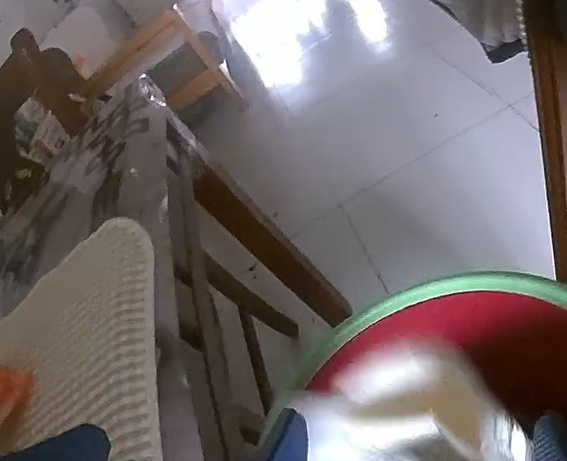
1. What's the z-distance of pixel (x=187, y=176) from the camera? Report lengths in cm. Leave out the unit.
60.8
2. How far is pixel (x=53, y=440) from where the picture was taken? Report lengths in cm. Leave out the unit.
16.8
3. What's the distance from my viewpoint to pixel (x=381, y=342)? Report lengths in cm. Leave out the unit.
31.9
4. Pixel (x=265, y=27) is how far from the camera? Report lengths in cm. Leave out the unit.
279.4
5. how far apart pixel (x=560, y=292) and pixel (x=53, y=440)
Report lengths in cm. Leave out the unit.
26.9
